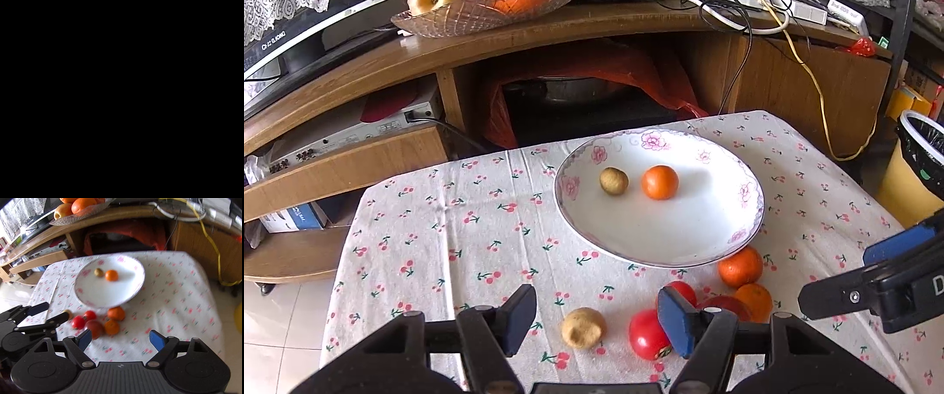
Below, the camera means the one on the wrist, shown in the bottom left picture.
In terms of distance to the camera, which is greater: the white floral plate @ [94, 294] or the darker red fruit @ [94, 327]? The white floral plate is the farther one.
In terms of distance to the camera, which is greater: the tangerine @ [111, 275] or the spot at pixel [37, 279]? The spot at pixel [37, 279] is the farther one.
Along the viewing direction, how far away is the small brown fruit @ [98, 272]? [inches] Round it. About 11 in.
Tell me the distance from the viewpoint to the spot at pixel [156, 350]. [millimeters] Close to 196 mm.
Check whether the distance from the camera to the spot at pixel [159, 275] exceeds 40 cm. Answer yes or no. No
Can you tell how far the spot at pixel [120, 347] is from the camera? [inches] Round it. It's 8 in away.
